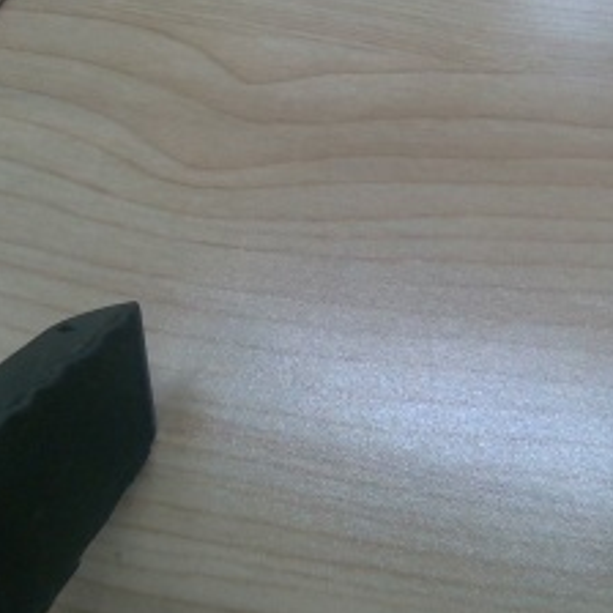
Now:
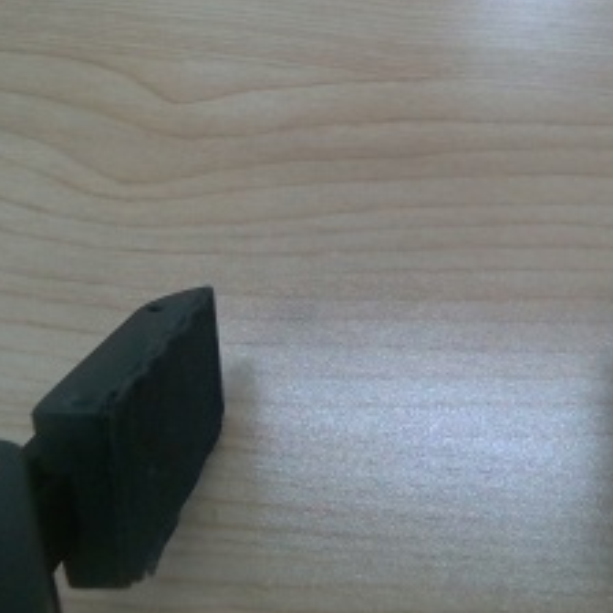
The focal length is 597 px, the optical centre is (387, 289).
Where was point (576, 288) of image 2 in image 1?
out of view
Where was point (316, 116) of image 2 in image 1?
[398, 106]
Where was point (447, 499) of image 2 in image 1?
[533, 545]
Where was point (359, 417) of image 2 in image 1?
[440, 445]
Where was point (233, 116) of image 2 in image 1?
[310, 101]
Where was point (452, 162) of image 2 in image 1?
[546, 168]
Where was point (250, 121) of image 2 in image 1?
[328, 108]
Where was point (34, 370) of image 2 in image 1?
hidden
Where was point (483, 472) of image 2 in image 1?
[572, 517]
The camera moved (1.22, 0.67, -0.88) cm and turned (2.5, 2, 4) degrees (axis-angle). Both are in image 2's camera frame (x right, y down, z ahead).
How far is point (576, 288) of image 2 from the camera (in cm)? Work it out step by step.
In image 1: out of view, so can't triangulate
Depth ≈ 11.9 cm
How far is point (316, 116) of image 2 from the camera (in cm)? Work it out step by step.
In image 1: (398, 106)
Lens distortion: small
With the camera's turn undone = (398, 106) rotated by (-2.5, -2, -4) degrees = (365, 134)
Disparity in x = 365 - 316 = 49 px
Pixels from centre = 365 - 387 = -22 px
Depth = (focal length * move right - pixels from centre * move ahead) / disparity = (597 * 1.22 - (-22) * (-0.88)) / 49 = (728.34 - 19.36) / 49 = 708.98 / 49 = 14.5 cm
